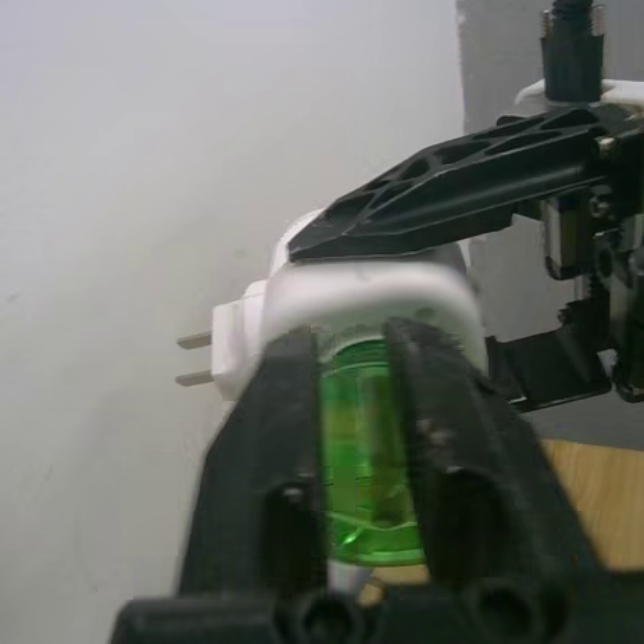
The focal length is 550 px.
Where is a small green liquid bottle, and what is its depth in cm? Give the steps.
Position in the image: (374, 532)
Edge pixels: (343, 350), (378, 565)
Size in pixels = sqrt((378 - 343)^2 + (565 - 350)^2) = 218 px
Actual size: about 4.5 cm
Depth = focal length * actual size / size in pixels = 550 * 4.5 / 218 = 11.4 cm
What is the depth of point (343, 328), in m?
0.110
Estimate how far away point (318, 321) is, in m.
0.110
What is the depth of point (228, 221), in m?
0.401
